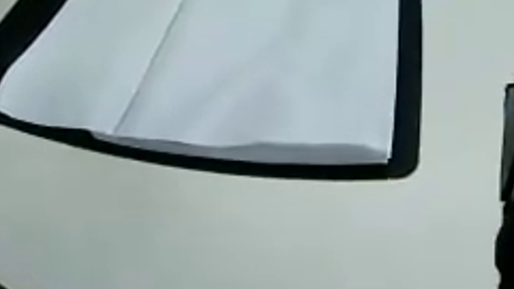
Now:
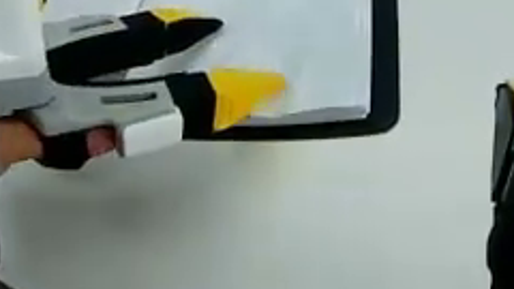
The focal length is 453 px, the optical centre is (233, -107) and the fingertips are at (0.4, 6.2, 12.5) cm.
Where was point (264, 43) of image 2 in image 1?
[289, 80]
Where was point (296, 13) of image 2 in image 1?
[322, 53]
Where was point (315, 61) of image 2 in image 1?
[339, 99]
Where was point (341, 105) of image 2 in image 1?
[363, 144]
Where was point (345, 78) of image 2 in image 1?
[368, 119]
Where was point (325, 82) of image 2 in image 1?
[348, 119]
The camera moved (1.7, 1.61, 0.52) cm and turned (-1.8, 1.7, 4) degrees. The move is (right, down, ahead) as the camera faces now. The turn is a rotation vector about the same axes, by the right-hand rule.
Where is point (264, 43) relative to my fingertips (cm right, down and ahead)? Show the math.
Same point in image 1: (289, 80)
Lens distortion: too large to triangulate
Depth by eye ≈ 26.6 cm
Right of the camera ≈ 1.9 cm
Down from the camera ≈ 9.2 cm
From the fingertips = (right, down, depth) - fingertips = (1.9, 9.2, 26.6) - (0.4, 6.2, 12.5) = (1.5, 3.0, 14.1) cm
Between the fingers? no
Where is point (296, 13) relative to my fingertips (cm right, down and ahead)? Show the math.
Same point in image 1: (322, 53)
Lens distortion: too large to triangulate
Depth by eye ≈ 27.6 cm
Right of the camera ≈ 3.9 cm
Down from the camera ≈ 7.6 cm
From the fingertips = (right, down, depth) - fingertips = (3.9, 7.6, 27.6) - (0.4, 6.2, 12.5) = (3.5, 1.4, 15.1) cm
Between the fingers? no
